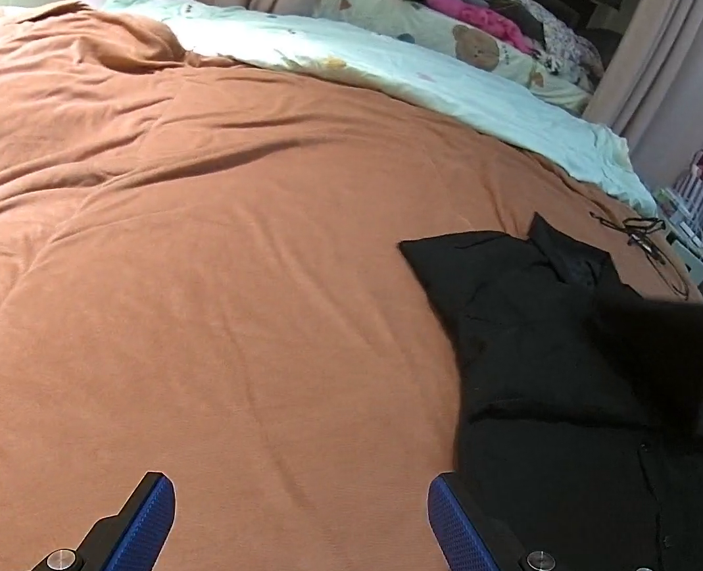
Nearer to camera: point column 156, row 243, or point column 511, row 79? point column 156, row 243
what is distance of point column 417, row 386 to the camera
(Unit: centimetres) 28.2
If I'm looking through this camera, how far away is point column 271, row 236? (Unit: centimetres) 35.0
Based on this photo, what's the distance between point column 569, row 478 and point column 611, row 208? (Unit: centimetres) 77.0
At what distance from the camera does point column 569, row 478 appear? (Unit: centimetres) 23.9
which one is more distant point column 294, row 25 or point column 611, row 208 point column 294, row 25
